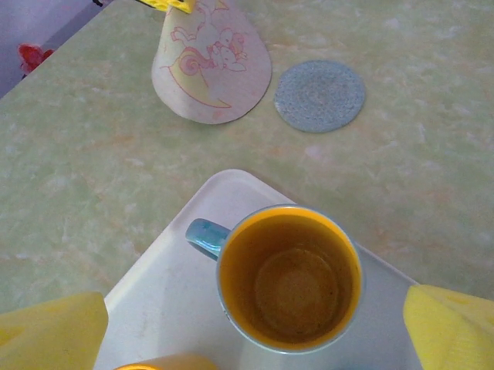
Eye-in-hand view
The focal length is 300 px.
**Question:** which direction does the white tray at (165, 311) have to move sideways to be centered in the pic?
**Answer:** right

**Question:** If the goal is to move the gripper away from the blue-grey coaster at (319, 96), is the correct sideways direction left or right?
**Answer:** left

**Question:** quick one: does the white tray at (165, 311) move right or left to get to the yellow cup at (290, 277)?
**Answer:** right

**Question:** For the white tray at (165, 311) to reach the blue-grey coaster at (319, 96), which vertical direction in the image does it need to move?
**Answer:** up

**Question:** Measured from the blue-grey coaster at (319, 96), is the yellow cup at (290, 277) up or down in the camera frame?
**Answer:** down

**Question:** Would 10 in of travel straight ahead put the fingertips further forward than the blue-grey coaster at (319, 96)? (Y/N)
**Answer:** N

